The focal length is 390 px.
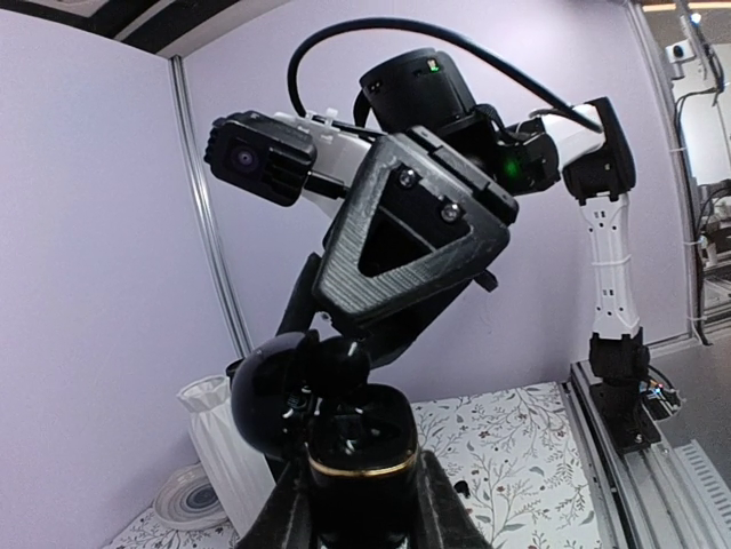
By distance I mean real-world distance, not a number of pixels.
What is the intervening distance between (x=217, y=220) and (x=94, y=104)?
0.401 m

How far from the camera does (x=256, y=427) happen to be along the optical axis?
8.7cm

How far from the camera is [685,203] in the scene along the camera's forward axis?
0.564 meters

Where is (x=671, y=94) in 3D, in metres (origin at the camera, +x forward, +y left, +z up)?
(0.528, -0.589, 0.334)

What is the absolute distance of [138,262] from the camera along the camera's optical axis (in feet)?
2.252

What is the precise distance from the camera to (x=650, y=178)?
0.590 meters

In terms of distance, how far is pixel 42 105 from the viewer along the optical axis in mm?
493

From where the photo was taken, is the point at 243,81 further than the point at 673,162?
Yes

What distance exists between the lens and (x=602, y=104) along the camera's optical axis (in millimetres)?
378

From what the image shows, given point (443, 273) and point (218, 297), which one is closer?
point (443, 273)

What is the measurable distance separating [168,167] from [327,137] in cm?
77.4

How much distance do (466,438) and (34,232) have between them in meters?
0.786

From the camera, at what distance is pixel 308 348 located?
0.328 feet

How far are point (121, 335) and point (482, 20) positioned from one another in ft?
2.970

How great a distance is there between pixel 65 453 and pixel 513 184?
693 mm

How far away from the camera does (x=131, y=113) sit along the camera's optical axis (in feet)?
2.324

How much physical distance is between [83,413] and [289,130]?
0.606m

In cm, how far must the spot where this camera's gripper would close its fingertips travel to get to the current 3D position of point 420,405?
70.2

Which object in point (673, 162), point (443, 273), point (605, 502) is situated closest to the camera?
point (443, 273)

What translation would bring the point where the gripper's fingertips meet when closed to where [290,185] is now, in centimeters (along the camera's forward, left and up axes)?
(9.0, 3.5, 9.2)

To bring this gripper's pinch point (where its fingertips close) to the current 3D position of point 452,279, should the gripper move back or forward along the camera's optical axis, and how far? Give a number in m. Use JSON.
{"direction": "forward", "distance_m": 0.035}

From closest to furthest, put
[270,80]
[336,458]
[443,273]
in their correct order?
[336,458] < [443,273] < [270,80]

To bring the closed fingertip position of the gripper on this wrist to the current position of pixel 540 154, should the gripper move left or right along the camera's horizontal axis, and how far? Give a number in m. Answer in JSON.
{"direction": "right", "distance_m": 0.130}

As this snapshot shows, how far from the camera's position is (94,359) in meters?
0.545

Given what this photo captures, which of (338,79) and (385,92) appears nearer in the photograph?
(385,92)

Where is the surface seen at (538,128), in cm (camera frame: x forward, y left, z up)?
(27.4, -14.0, 11.2)

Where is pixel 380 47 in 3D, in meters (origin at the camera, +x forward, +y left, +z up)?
(0.700, -0.038, 0.448)
